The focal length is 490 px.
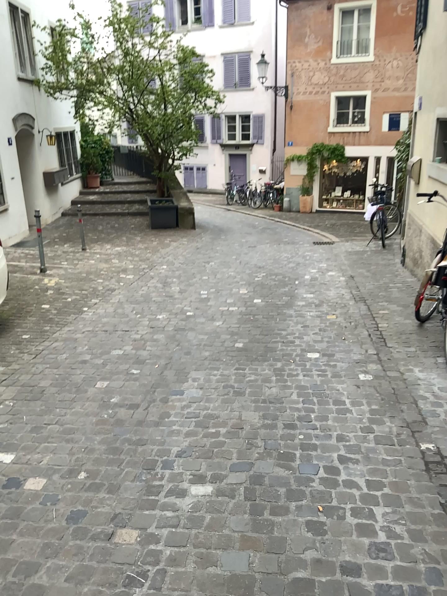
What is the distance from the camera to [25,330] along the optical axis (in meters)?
4.57

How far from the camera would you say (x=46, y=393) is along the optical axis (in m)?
3.34

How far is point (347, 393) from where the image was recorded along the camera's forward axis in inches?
125

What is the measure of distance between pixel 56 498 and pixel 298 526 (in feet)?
3.62

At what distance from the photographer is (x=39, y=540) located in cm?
202

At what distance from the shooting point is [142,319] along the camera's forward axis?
4.89 m

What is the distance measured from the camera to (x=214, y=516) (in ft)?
6.94

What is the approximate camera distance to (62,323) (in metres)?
4.76

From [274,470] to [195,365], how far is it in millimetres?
1397

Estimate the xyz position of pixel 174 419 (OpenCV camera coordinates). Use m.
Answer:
(-0.29, 0.76, 2.94)

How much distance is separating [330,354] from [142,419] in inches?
63.6

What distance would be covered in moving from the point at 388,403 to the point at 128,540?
1.77 meters

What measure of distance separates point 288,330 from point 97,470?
7.84ft

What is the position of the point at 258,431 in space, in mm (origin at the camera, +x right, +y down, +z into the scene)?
(203, 786, 2791)

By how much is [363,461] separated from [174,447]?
978 millimetres

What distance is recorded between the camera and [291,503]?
218 cm

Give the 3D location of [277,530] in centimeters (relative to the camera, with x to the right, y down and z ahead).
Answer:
(22, 98, 202)

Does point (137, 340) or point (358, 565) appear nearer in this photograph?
point (358, 565)

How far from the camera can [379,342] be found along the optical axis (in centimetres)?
405
